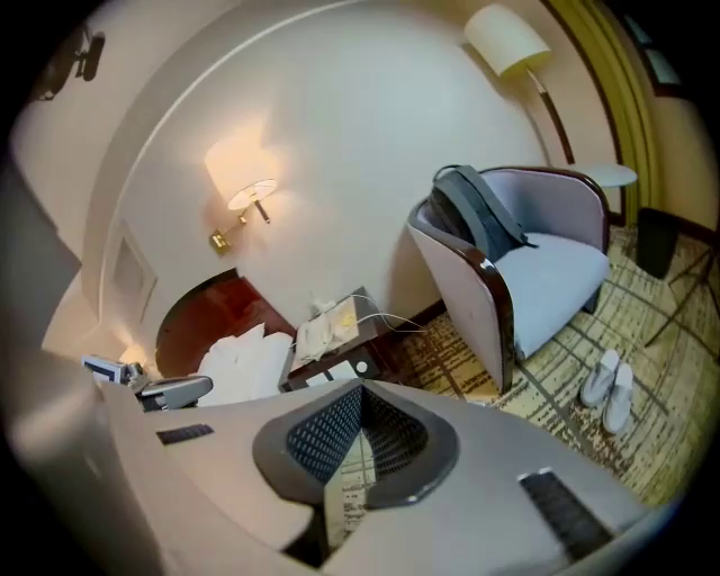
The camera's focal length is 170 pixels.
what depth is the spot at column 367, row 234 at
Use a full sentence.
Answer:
The spot at column 367, row 234 has a depth from the camera of 86.6 cm.
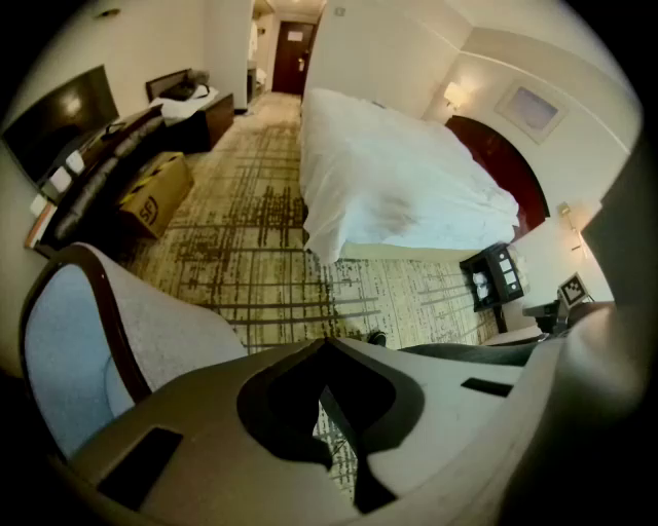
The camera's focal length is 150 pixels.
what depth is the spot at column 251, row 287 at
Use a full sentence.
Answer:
The spot at column 251, row 287 has a depth from the camera of 83.6 cm.
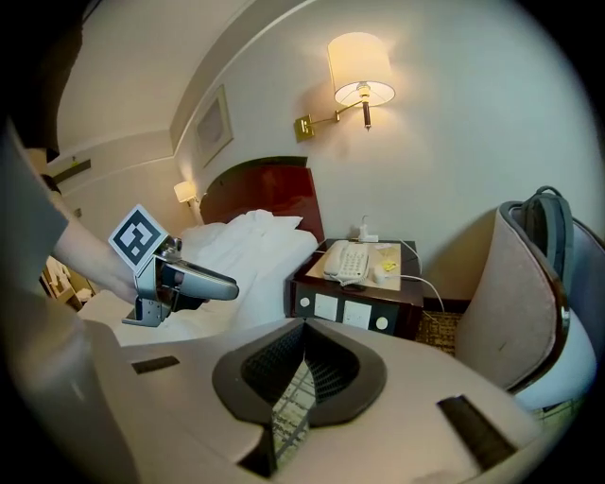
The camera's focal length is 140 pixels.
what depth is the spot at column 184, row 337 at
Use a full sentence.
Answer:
The spot at column 184, row 337 has a depth from the camera of 29.3 cm.
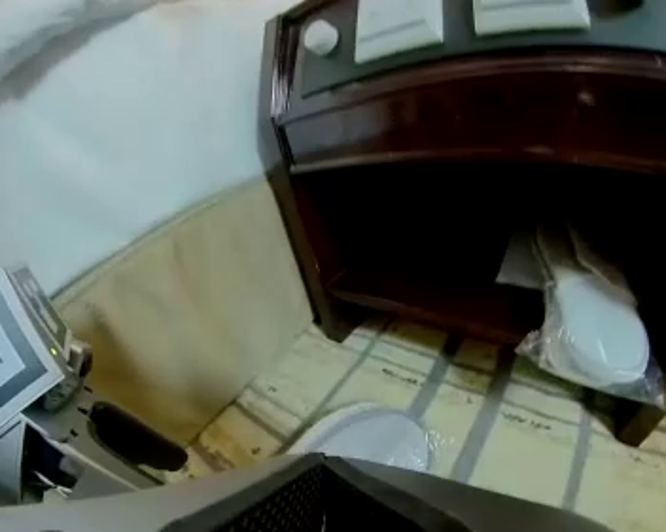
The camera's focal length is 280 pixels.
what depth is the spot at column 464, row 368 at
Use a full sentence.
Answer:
The spot at column 464, row 368 has a depth from the camera of 38.0 cm.
